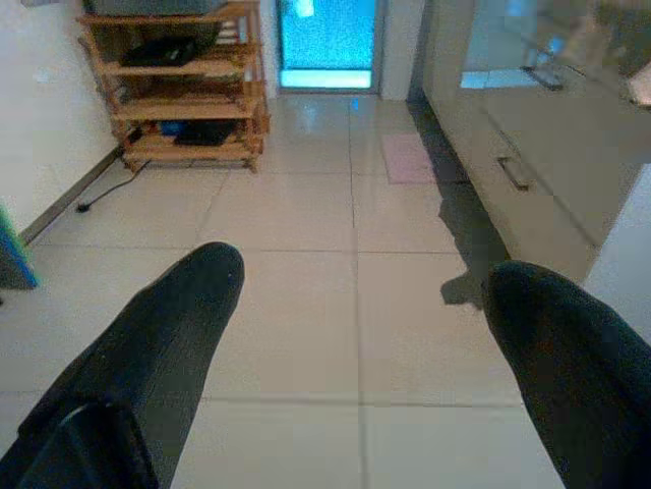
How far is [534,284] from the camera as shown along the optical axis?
86 millimetres

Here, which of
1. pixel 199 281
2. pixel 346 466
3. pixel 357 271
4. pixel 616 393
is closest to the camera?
pixel 616 393

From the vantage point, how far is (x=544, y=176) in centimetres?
95.4

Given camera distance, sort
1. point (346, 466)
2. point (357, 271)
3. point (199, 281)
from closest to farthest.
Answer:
point (199, 281), point (346, 466), point (357, 271)

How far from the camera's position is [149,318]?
6.8 centimetres

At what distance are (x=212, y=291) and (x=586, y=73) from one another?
3.007 ft

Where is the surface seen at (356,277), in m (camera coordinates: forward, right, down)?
(1.189, 0.080, 0.096)

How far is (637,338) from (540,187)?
1020 mm

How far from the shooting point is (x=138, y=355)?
0.062 meters

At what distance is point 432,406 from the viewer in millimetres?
873

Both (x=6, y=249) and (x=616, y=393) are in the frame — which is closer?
(x=616, y=393)

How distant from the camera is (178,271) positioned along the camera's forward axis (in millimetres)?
84

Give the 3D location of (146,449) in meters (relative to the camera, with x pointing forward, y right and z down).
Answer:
(0.061, -0.027, 0.031)

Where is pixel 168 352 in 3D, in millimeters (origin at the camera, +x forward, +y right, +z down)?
(66, -26, 17)

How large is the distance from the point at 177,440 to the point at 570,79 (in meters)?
0.997

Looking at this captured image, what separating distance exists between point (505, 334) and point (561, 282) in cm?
1.7

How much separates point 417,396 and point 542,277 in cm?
87.6

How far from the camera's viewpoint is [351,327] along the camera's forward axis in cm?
103.8

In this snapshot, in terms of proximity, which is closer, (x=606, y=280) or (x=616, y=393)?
(x=616, y=393)

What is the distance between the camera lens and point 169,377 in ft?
0.218

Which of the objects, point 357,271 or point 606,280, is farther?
point 357,271

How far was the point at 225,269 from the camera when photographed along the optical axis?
0.309 feet

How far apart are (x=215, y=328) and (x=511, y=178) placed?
1.175 meters
